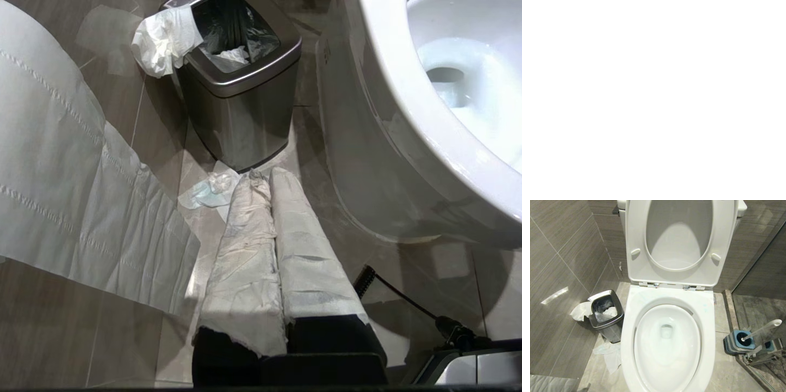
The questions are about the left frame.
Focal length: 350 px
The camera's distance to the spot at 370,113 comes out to 0.450 meters.
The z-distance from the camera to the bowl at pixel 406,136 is 0.377 meters.
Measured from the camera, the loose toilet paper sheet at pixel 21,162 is 0.135 meters away.
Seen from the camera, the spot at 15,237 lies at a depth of 0.132 meters.
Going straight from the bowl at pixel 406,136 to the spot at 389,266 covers 0.382 meters.
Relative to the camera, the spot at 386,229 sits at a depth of 0.687 meters.
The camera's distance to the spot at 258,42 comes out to 0.683 meters.
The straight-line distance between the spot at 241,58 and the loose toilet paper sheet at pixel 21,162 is 0.681 meters.
